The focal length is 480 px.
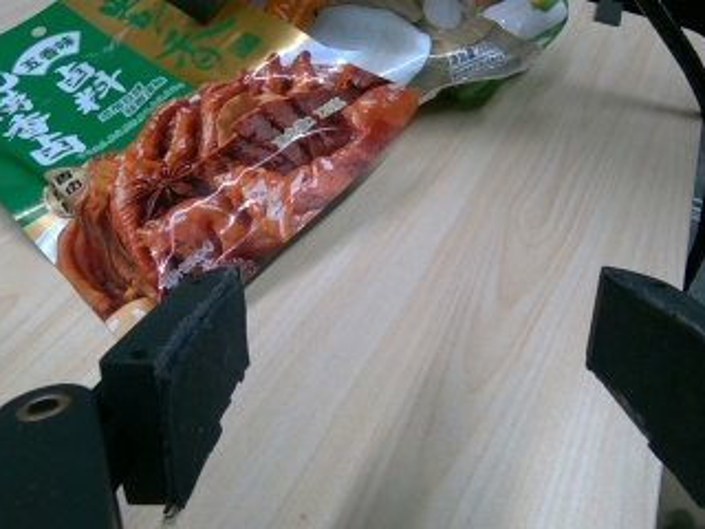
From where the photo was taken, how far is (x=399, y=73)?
0.790ft

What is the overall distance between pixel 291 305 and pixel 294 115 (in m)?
0.088

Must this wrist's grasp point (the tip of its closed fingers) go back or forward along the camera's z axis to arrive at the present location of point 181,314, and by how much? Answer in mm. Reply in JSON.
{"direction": "back", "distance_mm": 34}

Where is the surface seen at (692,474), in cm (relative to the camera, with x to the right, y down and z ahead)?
(5.1, 3.1, 6.8)

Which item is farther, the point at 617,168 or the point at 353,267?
the point at 617,168

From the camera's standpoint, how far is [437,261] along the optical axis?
0.210 m

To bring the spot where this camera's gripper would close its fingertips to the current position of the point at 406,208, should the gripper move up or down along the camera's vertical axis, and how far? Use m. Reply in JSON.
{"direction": "up", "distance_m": 0.035}

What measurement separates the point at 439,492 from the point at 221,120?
17.9cm

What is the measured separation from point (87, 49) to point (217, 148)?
12.5 cm

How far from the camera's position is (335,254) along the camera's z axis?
21.0 cm

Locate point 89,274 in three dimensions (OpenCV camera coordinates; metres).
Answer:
(-0.105, 0.004, 0.195)

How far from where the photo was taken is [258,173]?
205 mm

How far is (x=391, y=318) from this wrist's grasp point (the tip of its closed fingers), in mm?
79

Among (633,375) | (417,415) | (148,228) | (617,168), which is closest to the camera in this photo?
(633,375)

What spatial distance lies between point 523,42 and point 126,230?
22.1cm

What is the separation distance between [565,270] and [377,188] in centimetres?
9.6

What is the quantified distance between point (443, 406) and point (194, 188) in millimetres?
133

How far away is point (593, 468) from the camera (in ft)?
0.509

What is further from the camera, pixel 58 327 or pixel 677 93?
pixel 677 93

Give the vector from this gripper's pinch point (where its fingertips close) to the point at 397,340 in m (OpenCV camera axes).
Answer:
(0.002, 0.022, 0.071)

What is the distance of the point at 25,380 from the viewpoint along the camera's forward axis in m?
0.169

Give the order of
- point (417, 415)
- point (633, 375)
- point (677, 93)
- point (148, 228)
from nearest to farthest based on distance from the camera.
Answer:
point (633, 375), point (417, 415), point (148, 228), point (677, 93)

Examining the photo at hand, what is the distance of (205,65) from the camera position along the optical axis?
248 mm

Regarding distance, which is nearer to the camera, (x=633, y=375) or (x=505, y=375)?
(x=633, y=375)

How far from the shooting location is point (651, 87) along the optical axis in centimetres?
31.6

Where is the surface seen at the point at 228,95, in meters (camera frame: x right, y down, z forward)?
(-0.059, -0.081, 0.231)

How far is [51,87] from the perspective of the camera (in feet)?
0.844
